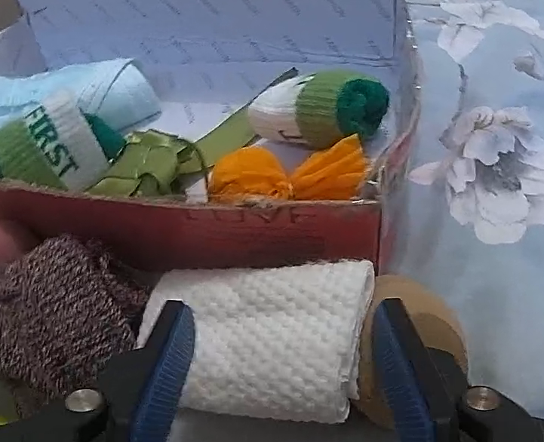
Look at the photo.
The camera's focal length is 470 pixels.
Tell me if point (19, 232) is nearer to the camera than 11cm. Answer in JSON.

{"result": false}

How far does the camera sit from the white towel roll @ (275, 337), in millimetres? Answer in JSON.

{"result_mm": 118}

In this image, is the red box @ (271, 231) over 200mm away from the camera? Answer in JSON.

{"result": false}

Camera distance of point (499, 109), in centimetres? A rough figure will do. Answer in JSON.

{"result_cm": 21}

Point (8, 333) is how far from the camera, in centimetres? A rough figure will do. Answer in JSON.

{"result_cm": 13}

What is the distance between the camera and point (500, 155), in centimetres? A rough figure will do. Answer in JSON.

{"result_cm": 20}

